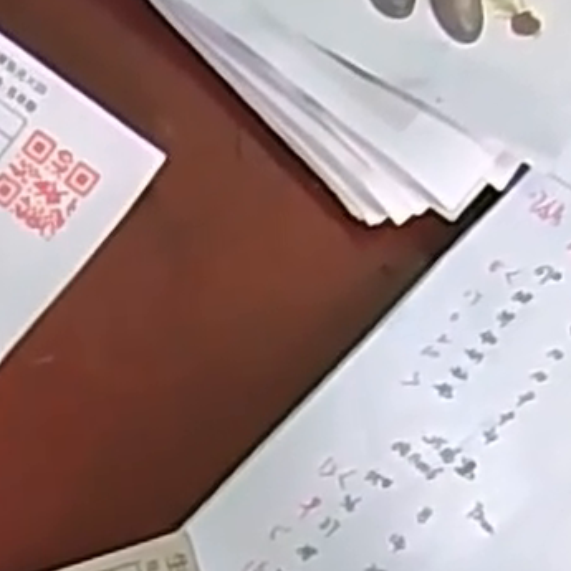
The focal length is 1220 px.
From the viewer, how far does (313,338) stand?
13.42 inches

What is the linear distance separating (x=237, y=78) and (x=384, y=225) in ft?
0.20

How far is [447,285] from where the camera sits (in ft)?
1.14

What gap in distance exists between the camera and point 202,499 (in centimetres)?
32.3

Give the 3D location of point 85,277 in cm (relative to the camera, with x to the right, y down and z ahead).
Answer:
(-5.6, -0.2, 33.8)

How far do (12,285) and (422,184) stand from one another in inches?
4.69

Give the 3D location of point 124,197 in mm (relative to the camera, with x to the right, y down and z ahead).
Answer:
(-46, -25, 346)

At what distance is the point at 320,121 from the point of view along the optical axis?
35.2 centimetres

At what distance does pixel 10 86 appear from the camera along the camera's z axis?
352 millimetres

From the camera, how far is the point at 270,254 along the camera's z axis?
350 mm

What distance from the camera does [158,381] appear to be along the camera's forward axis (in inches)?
13.01

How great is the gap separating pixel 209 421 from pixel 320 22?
123mm

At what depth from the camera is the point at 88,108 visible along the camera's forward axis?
0.35 m

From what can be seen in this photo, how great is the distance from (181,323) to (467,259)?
83mm

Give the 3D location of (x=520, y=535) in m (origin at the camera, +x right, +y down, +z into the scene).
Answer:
(0.061, 0.065, 0.334)

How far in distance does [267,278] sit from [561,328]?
83mm

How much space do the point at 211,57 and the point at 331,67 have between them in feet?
0.12

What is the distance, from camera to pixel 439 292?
13.63 inches
